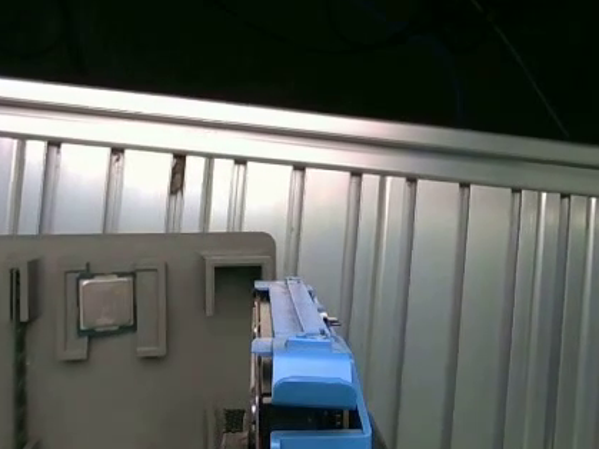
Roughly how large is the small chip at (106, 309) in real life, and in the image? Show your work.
Physical span: about 3.5 cm
Endpoints: (106, 275), (106, 332)
Apparent span = 332 - 275 = 57 px
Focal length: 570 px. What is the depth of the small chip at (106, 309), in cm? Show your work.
Distance from the camera = focal length * physical span / apparent span = 570 * 3.5 / 57 = 35.0 cm
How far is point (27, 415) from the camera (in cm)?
34.3
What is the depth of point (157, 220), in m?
0.366
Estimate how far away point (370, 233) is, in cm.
38.7
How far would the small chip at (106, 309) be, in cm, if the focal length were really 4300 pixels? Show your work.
Distance from the camera = focal length * physical span / apparent span = 4300 * 3.5 / 57 = 264.0 cm
